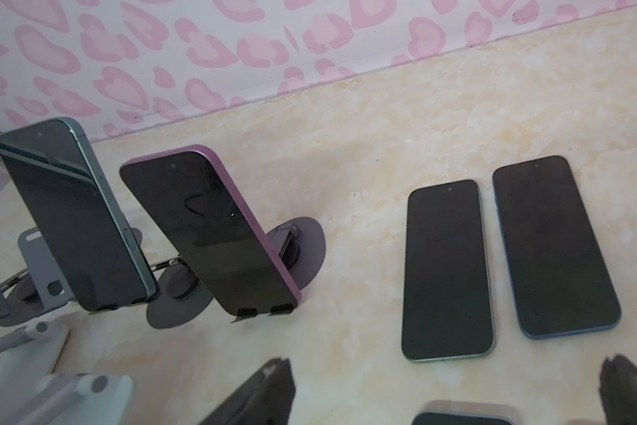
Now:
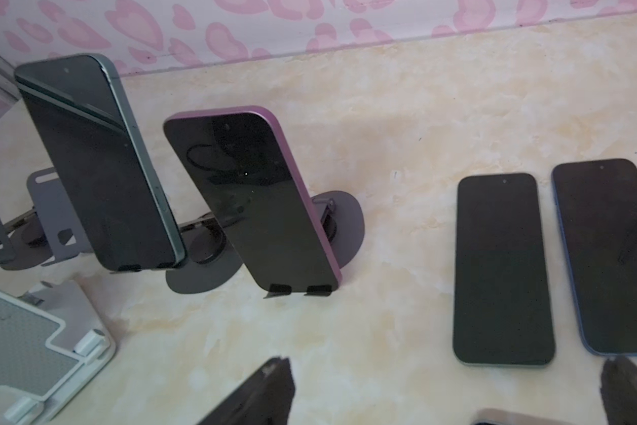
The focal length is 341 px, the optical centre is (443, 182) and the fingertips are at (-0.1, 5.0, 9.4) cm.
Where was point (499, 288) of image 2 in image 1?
[444, 287]
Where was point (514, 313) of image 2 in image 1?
[457, 309]
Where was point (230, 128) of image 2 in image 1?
[177, 168]
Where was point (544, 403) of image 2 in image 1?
[485, 389]
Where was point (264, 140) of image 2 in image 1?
[209, 176]
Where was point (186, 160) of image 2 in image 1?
[145, 202]
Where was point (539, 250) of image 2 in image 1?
[480, 248]
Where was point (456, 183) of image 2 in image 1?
[407, 197]
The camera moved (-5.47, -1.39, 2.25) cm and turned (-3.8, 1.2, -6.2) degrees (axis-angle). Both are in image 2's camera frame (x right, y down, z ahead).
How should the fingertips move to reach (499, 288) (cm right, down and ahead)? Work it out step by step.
Same point in image 1: (444, 287)
Lens distortion: small
Without the rotation = (444, 287) rotated by (3.8, -1.2, 6.2) degrees = (427, 262)
Shift in x = 427 - 499 = -72 px
Pixels from centre = 427 - 443 = -16 px
Depth = (focal length × move right - pixels from centre × move ahead) / shift = (341 × (-5.47) - (-16) × 2.25) / (-72) = (-1865.27 - (-36)) / (-72) = -1829.27 / (-72) = 25.4 cm
Right of the camera ≈ 4.2 cm
Down from the camera ≈ 7.4 cm
From the fingertips = (right, down, depth) - fingertips = (4.2, 7.4, 25.4) - (-0.1, 5.0, 9.4) = (4.3, 2.4, 16.0) cm
Between the fingers? no
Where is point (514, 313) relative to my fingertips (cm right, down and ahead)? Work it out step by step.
Same point in image 1: (457, 309)
Lens distortion: small
Without the rotation = (457, 309) rotated by (3.8, -1.2, 6.2) degrees = (437, 284)
Shift in x = 437 - 514 = -77 px
Pixels from centre = 437 - 443 = -6 px
Depth = (focal length × move right - pixels from centre × move ahead) / shift = (341 × (-5.47) - (-6) × 2.25) / (-77) = (-1865.27 - (-13.5)) / (-77) = -1851.77 / (-77) = 24.0 cm
Right of the camera ≈ 5.0 cm
Down from the camera ≈ 8.6 cm
From the fingertips = (right, down, depth) - fingertips = (5.0, 8.6, 24.0) - (-0.1, 5.0, 9.4) = (5.1, 3.6, 14.6) cm
Between the fingers? no
